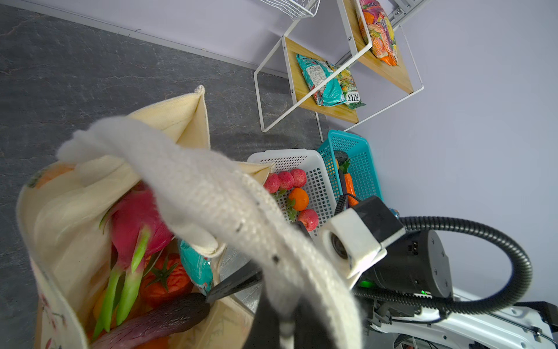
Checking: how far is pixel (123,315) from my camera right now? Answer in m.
0.245 meters

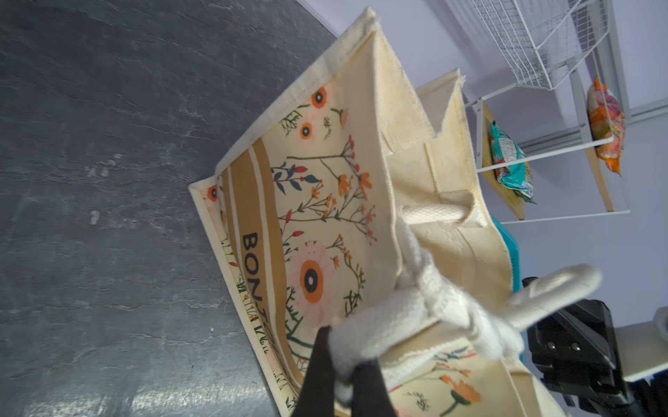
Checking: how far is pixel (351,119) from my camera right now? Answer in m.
0.117 meters

